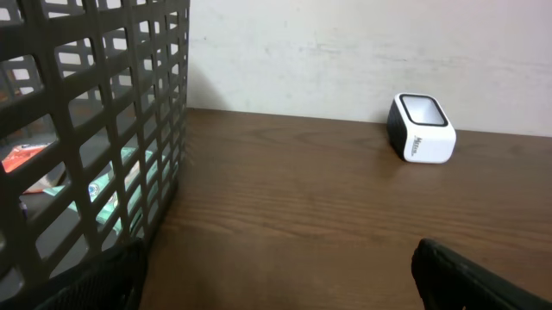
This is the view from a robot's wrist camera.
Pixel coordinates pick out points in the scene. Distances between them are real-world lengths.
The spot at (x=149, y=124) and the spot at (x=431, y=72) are 56 centimeters apart.
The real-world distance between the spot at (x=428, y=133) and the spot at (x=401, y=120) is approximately 5 centimeters.
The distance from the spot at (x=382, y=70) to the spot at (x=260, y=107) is 26 centimeters.
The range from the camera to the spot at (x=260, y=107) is 61 centimeters.
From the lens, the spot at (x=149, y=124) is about 22 centimeters away.
